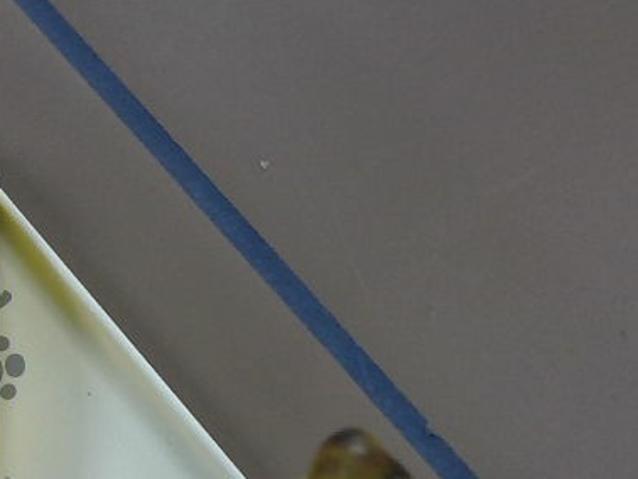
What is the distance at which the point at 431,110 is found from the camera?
0.997ft

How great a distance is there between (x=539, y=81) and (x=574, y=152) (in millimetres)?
32

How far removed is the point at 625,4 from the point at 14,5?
240 mm

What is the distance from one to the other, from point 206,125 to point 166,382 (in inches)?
3.75

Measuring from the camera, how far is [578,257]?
29.3cm

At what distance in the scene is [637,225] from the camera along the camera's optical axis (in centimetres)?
30.0

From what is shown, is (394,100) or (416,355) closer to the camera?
(416,355)

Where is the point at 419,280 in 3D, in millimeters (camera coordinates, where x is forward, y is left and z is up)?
(282, -36, -15)

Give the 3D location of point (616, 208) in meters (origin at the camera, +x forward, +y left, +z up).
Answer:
(0.301, -0.112, 0.011)

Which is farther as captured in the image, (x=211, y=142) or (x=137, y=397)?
(x=211, y=142)

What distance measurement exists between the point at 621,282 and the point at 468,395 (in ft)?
0.24

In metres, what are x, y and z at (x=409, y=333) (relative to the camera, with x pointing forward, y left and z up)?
(0.275, -0.032, -0.033)

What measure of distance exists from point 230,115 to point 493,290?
11.5 cm

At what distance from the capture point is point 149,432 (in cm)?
25.1

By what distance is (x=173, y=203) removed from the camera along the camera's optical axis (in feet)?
0.92

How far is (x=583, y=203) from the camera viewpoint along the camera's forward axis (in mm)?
300

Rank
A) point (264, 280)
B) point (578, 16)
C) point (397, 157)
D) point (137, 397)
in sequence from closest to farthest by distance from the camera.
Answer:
point (137, 397) < point (264, 280) < point (397, 157) < point (578, 16)

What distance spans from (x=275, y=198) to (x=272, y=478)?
98mm

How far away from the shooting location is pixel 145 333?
0.26 meters

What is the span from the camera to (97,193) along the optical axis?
27.7cm

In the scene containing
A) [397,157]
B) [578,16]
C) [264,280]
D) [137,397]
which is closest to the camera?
[137,397]

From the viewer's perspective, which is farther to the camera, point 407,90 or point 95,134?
point 407,90

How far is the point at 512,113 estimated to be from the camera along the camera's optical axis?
1.011 ft
